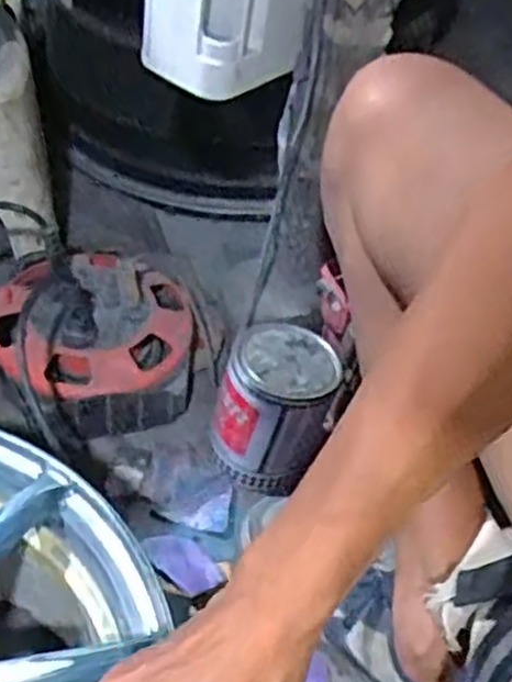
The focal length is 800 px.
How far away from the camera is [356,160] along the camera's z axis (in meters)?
0.531

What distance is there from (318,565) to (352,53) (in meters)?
0.495

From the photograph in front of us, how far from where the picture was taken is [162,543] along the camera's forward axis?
694 millimetres

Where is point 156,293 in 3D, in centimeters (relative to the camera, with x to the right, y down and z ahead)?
(-10.7, -4.5, 85.0)

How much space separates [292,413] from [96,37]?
516 mm

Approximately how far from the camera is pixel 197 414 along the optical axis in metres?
0.822

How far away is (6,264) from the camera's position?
0.947 m

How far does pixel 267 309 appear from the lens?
85.0 cm

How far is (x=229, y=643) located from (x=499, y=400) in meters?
0.162

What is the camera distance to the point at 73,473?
52.1cm

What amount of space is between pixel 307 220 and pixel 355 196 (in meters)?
0.277

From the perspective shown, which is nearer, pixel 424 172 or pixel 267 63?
pixel 424 172

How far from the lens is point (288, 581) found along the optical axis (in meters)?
0.345

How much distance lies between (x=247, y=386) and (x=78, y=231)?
0.417m

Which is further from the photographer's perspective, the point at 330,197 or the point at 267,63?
the point at 267,63

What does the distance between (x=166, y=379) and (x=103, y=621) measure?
324mm

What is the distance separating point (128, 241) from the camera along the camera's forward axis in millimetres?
1035

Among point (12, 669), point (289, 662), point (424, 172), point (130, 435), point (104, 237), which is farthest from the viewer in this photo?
point (104, 237)

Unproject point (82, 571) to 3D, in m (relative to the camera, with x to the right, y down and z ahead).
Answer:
(-0.115, 0.153, 0.502)

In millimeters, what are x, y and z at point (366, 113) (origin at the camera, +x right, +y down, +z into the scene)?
(67, -137, 531)

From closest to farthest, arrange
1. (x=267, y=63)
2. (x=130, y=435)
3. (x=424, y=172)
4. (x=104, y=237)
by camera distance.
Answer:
(x=424, y=172) → (x=267, y=63) → (x=130, y=435) → (x=104, y=237)

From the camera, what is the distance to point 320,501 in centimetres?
36.0
